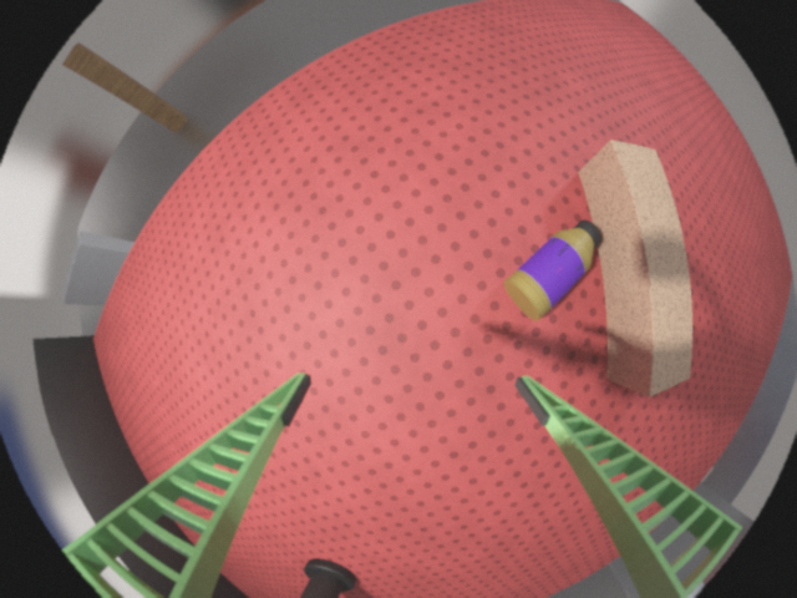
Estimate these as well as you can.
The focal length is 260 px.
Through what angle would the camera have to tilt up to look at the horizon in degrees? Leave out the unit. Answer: 82
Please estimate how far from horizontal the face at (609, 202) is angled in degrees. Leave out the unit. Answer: 90
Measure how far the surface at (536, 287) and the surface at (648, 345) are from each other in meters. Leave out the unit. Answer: 0.126
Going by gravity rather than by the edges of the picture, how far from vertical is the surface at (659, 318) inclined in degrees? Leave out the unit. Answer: 89
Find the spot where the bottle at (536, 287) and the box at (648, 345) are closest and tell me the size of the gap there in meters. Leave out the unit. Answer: 0.016
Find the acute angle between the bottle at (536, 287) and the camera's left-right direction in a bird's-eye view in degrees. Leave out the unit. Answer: 40
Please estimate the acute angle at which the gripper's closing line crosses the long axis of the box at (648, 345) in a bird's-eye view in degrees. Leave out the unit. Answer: 82
